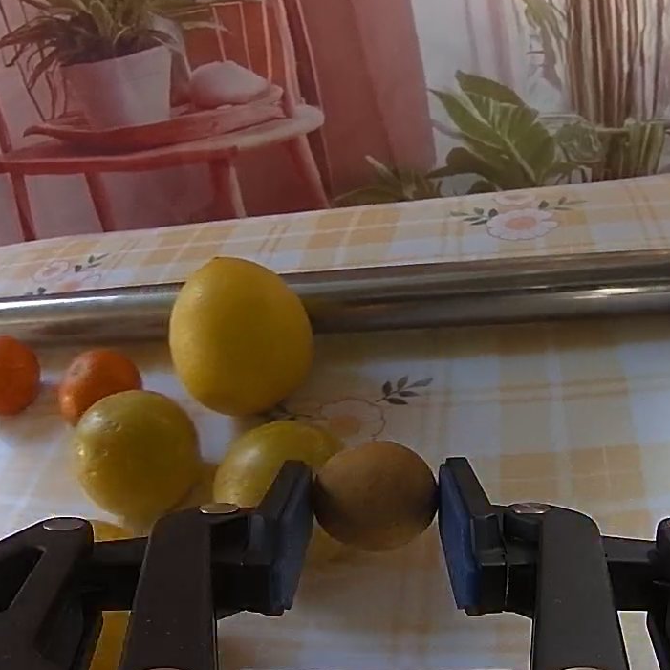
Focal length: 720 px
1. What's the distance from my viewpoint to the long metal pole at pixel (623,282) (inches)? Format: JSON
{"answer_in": 10.9}
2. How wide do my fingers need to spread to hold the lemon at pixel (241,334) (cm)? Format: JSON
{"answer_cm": 5.4}
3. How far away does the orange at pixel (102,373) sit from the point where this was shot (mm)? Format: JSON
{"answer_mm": 278}
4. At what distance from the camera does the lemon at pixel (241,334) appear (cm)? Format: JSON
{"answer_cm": 25.8}
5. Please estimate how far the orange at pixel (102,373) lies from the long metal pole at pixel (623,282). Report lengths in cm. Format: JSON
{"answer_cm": 21.5}
